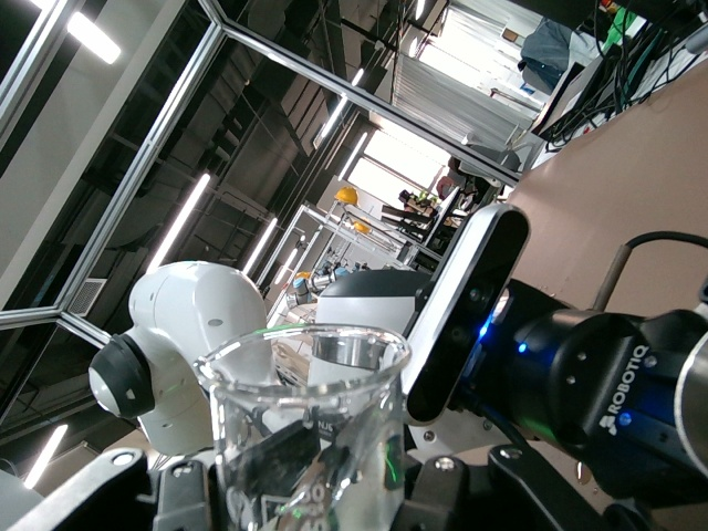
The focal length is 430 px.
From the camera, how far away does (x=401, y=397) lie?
107 millimetres

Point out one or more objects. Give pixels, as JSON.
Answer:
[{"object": "glass cup", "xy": [304, 427]}]

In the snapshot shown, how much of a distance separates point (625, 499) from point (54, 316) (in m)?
1.696

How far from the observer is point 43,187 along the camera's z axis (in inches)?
97.51

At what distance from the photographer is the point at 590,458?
0.628ft

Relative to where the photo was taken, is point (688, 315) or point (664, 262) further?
point (664, 262)

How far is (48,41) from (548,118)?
4.275 feet

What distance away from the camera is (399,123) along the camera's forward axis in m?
1.421

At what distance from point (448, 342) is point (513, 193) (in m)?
1.308

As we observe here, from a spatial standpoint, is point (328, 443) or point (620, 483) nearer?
point (328, 443)

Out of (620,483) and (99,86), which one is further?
(99,86)

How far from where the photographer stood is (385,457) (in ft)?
0.330

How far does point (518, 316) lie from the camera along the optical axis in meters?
0.239

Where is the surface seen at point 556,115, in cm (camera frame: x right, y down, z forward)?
(55.7, -42.1, 118.0)

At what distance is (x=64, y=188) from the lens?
254.0 cm

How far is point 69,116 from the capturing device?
2.481 meters

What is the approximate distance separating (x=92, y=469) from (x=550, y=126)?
4.408 feet

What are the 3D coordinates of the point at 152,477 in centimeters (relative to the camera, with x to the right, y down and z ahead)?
(-5.1, 5.2, 10.5)
